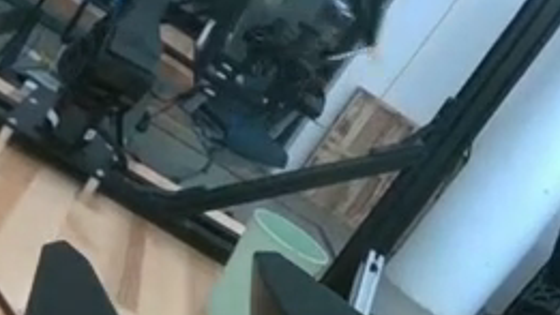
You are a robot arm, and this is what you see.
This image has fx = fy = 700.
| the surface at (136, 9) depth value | 72.3 cm. |
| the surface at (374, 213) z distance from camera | 82.7 cm. |
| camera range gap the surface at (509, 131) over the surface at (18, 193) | 359.7 cm. |
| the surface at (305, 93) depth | 198.7 cm. |
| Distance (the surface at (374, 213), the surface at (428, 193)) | 6.4 cm. |
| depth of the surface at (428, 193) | 81.2 cm. |
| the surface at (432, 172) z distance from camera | 80.9 cm. |
